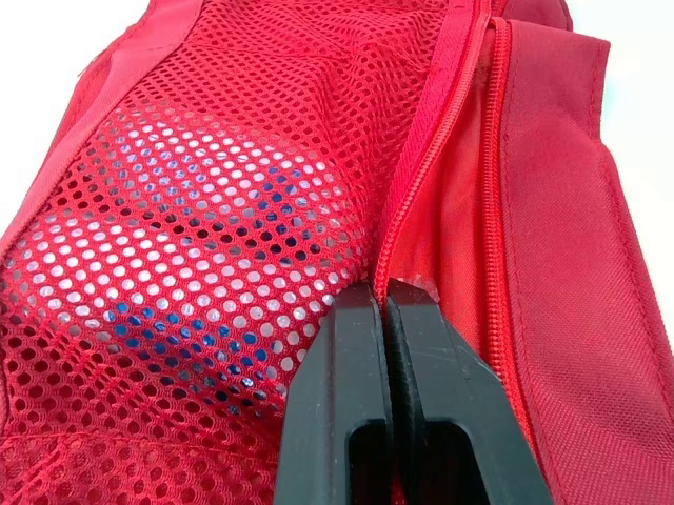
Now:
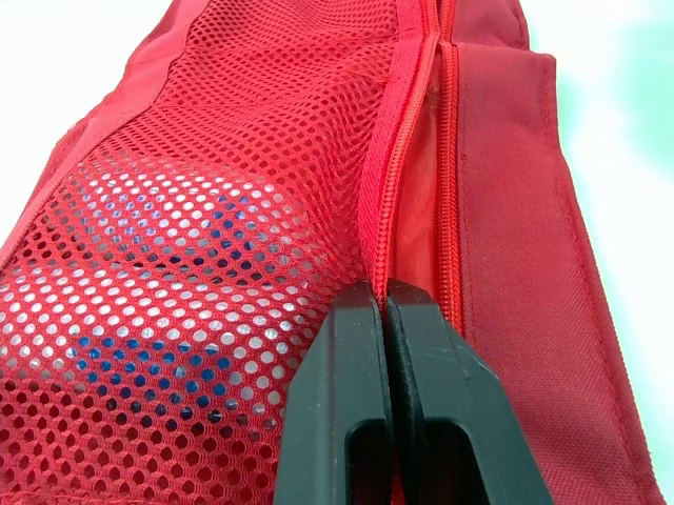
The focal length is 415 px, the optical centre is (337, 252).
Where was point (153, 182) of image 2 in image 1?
[199, 143]
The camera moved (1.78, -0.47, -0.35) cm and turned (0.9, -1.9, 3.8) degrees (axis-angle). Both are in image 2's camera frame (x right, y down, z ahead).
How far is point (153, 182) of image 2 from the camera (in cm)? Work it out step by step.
Same point in image 1: (199, 143)
Lens distortion: small
Corrected for the turn = (199, 143) rotated by (-0.9, 1.9, -3.8) degrees = (208, 160)
Disparity in x = 208 - 153 = 55 px
Pixels from centre = 208 - 337 = -129 px
Depth = (focal length * move right - pixels from centre * move ahead) / disparity = (415 * 1.78 - (-129) * (-0.35)) / 55 = (738.7 - 45.15) / 55 = 693.55 / 55 = 12.6 cm
